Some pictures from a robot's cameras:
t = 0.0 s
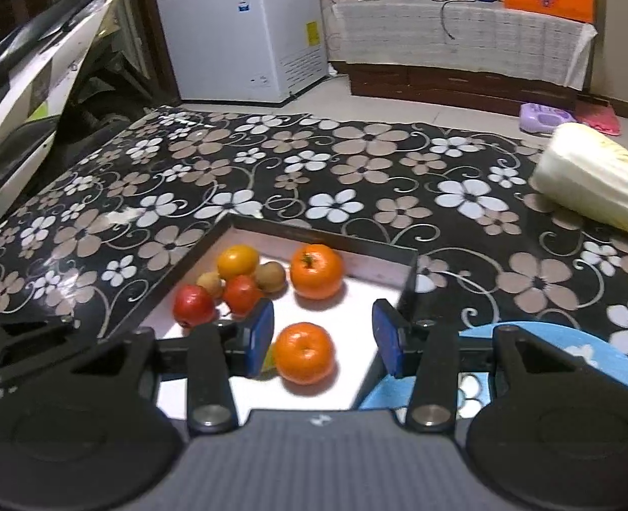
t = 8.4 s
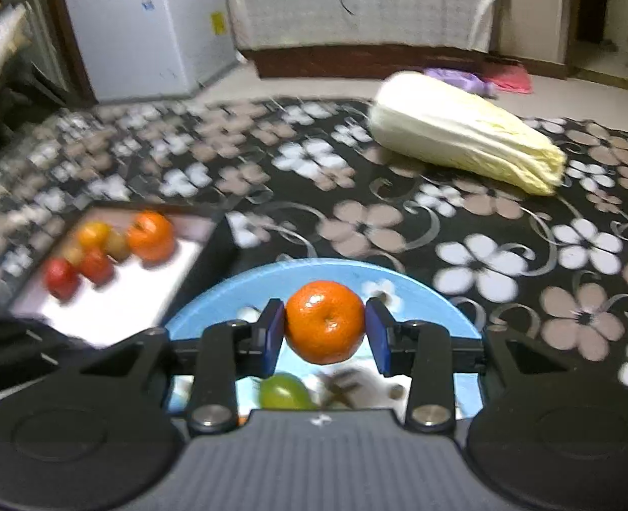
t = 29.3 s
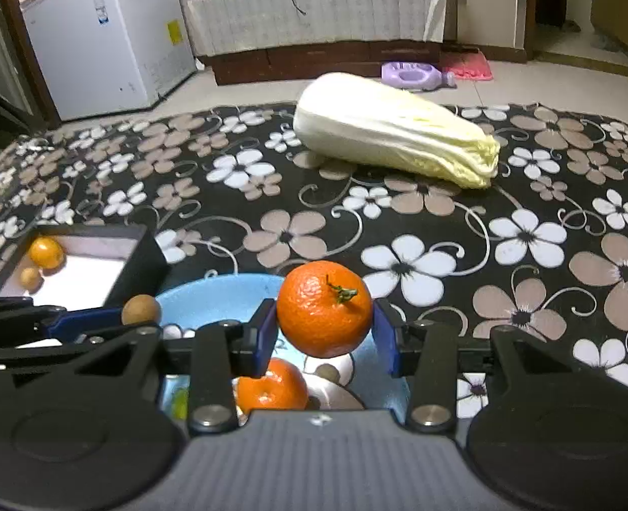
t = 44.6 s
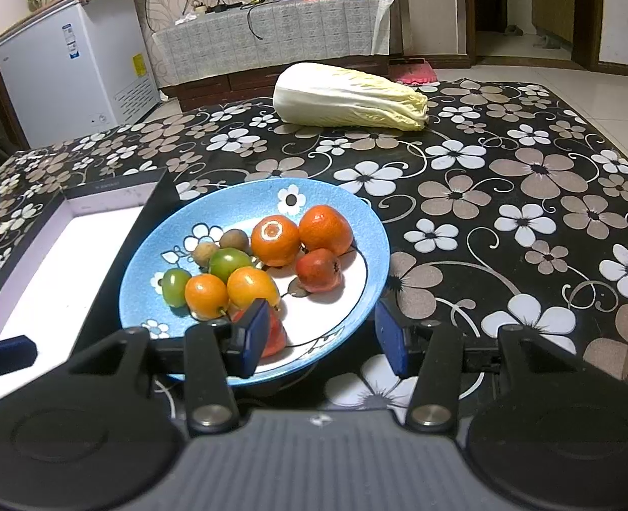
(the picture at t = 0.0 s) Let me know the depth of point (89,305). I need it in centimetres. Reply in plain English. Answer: It's 32.7 cm away.
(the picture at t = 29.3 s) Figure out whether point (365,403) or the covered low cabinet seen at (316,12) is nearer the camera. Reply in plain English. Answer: Point (365,403) is in front.
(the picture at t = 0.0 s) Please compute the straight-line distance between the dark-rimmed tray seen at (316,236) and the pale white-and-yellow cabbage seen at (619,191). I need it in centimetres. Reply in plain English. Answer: About 28.6 cm apart.
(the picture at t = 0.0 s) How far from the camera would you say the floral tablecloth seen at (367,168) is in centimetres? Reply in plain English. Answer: Close to 43.8 cm.
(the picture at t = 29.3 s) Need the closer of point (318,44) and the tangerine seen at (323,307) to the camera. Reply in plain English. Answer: I'd say the tangerine seen at (323,307).
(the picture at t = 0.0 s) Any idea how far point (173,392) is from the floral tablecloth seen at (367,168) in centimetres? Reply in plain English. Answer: Straight line: 32.6 cm.
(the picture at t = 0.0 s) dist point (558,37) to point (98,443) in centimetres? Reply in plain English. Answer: I'd say 174.7 cm.
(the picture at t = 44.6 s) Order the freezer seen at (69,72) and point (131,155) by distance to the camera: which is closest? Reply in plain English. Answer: Point (131,155) is nearer.
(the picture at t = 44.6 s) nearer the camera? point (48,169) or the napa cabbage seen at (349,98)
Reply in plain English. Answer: The napa cabbage seen at (349,98), it seems.
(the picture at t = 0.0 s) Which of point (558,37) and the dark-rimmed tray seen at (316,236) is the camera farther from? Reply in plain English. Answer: Farther: point (558,37)
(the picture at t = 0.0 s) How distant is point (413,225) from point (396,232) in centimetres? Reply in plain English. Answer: 1.9 cm or so.
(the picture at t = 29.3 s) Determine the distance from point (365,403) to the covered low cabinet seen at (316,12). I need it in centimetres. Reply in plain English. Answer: It comes to 167.8 cm.
